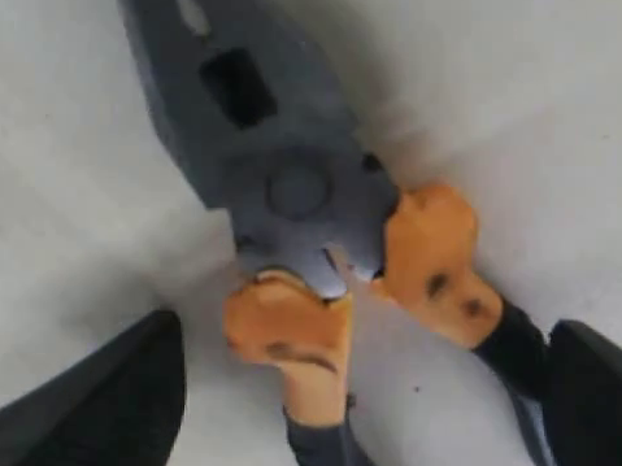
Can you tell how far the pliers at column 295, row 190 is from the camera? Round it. 4 in
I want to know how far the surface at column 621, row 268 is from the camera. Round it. 5 in
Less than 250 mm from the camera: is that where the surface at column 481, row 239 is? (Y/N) Y
